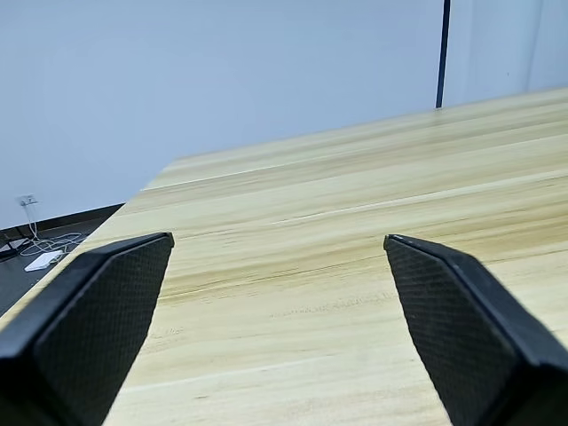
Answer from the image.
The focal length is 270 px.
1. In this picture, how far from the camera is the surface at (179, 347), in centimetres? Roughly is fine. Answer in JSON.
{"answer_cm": 21}
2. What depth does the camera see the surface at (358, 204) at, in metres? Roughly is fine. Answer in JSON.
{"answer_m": 0.37}
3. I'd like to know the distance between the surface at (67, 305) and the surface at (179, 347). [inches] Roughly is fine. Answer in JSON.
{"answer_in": 7}
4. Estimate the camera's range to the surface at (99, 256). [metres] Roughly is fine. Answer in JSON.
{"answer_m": 0.07}
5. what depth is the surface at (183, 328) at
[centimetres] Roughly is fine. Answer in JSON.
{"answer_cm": 23}
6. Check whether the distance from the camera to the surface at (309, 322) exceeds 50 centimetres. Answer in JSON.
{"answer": false}
